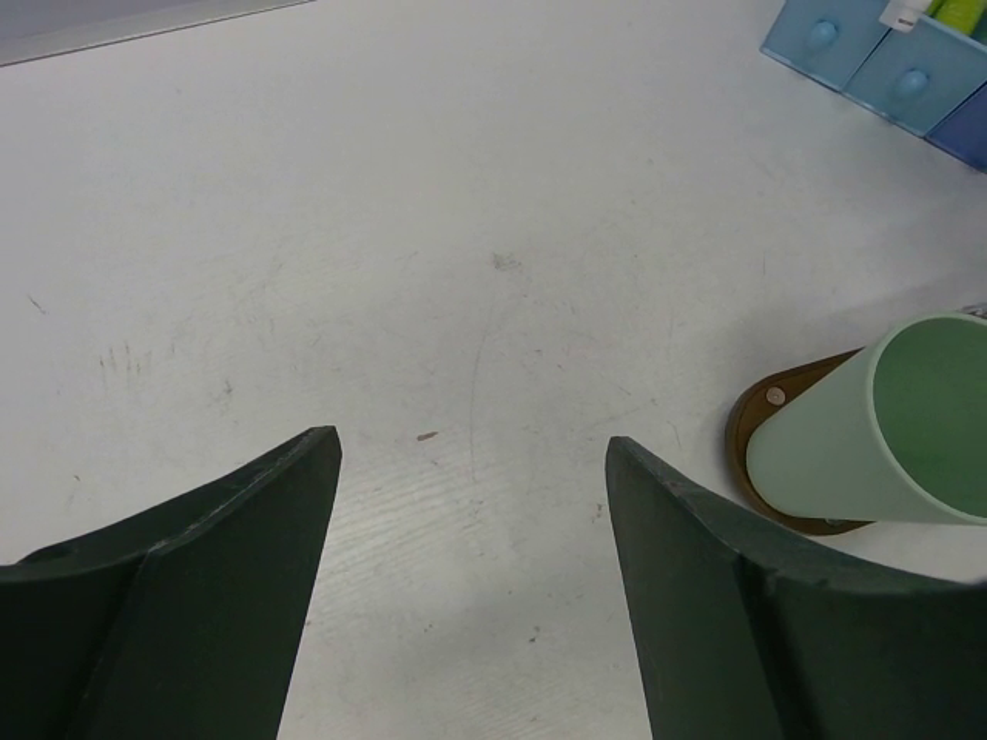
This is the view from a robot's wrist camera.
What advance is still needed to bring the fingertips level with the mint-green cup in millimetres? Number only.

46

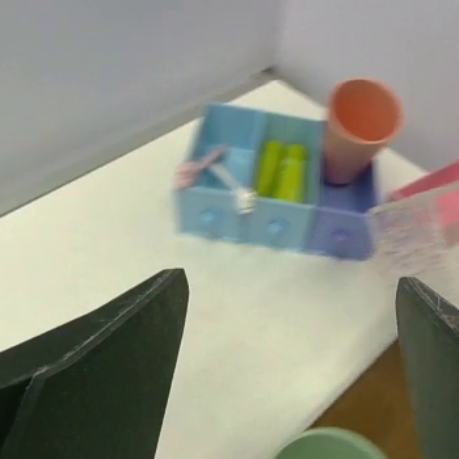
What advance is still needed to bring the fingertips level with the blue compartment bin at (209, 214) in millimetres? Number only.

287

